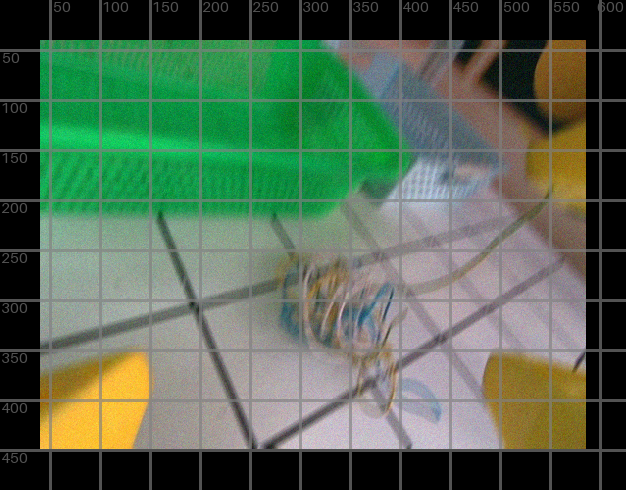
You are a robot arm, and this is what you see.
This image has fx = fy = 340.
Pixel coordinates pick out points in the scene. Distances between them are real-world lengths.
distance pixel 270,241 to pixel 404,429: 18 cm.
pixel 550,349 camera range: 38 cm.
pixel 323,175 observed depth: 27 cm.
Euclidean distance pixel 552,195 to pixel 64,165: 25 cm.
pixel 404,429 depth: 24 cm.
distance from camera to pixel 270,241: 30 cm.
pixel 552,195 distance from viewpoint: 14 cm.
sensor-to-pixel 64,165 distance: 19 cm.
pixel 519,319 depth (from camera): 39 cm.
